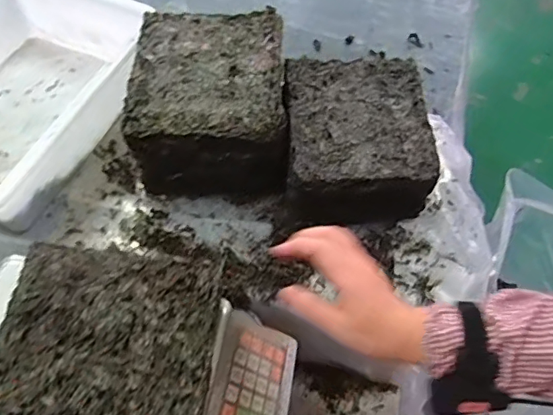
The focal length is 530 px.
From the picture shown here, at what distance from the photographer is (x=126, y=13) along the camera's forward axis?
741mm

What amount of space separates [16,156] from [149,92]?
0.240 metres

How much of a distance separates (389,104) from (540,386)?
37.6cm

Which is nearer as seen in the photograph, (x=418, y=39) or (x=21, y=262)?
(x=21, y=262)

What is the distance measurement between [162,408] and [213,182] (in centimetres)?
30.9

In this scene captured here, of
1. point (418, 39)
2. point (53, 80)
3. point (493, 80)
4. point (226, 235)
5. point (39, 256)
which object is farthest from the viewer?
point (493, 80)

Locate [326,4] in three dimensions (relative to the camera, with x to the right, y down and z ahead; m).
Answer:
(0.099, -0.398, 1.036)

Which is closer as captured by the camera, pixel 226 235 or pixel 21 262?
pixel 21 262

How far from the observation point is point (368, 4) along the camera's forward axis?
1.043 meters

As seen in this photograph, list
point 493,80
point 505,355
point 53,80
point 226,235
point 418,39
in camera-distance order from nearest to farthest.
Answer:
point 505,355, point 226,235, point 53,80, point 418,39, point 493,80

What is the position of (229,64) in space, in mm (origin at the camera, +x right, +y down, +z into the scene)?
(-56, -172, 638)

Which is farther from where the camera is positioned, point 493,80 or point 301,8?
point 493,80

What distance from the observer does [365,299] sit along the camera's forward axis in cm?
46.6

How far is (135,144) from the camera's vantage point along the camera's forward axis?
60.4 centimetres

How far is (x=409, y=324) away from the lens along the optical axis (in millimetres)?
462

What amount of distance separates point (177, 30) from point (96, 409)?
17.60 inches

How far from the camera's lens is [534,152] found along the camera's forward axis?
1824 mm

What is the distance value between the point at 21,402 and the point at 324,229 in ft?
0.966

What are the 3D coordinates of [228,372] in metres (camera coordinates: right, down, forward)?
(-0.046, 0.158, 0.510)

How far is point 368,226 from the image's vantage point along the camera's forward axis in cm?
69.6

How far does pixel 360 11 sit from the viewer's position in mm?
1029

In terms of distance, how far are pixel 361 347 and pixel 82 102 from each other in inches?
16.82

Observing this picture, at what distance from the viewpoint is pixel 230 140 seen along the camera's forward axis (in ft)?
1.956
